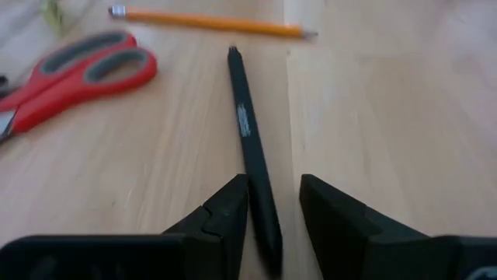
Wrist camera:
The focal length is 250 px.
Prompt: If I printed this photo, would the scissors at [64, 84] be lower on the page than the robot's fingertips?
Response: No.

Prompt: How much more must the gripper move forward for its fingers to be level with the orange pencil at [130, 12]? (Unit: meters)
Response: 0.100 meters.

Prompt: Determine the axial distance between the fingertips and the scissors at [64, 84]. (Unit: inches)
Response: 1.4 inches.

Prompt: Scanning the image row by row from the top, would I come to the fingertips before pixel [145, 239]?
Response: Yes.

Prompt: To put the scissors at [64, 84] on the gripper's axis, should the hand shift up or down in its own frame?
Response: Up.

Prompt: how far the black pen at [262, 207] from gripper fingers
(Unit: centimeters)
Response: 2.3 centimeters.

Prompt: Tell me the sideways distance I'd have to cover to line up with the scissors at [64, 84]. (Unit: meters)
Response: 0.106 meters to the left.

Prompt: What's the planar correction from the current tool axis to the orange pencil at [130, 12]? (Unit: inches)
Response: 3.7 inches to the left, then 3.1 inches up.

